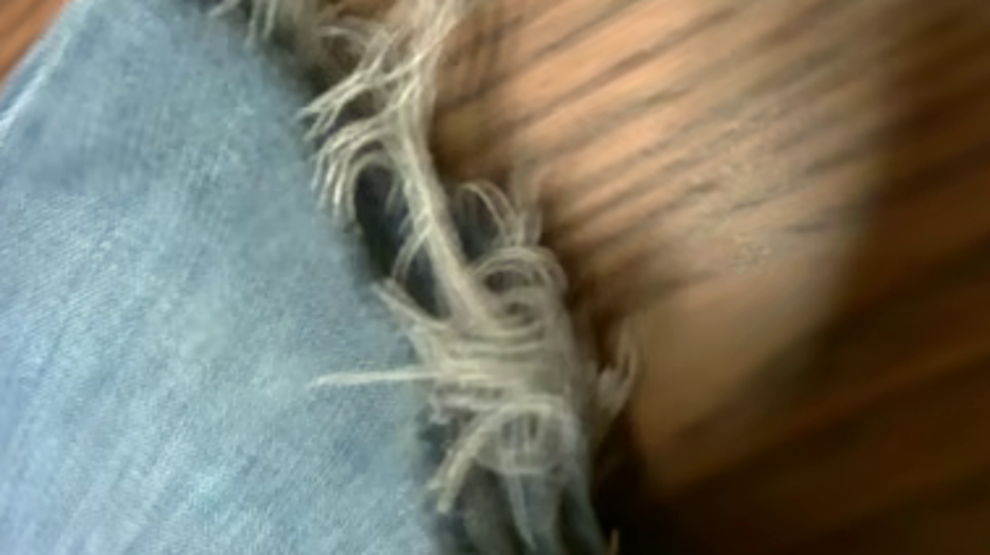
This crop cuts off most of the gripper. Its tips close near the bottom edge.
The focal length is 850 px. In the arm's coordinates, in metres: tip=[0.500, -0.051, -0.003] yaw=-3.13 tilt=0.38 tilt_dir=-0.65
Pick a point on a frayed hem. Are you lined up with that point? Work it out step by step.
Frayed hem: pixel (472, 339)
Spot straight below the gripper: (553, 552)
Error right in the image ≈ -0.011 m
Error up in the image ≈ 0.023 m
Image right, in the arm's axes = (cos(yaw), sin(yaw)) = (cos(-3.13), sin(-3.13)) = (-1.000, -0.012)
Image up, in the arm's axes = (-sin(yaw), cos(yaw)) = (0.012, -1.000)
Move = error right × image right + error up × image up = -0.011 × (-1.000, -0.012) + 0.023 × (0.012, -1.000) = (0.011, -0.023) m
Goal = tip + move = (0.500, -0.051) + (0.011, -0.023) = (0.511, -0.074) m
Length of the move = √(0.011² + (-0.023)²) = 0.025 m
Lined up (within 0.02 m)? 0.025 ≥ 0.02, so no
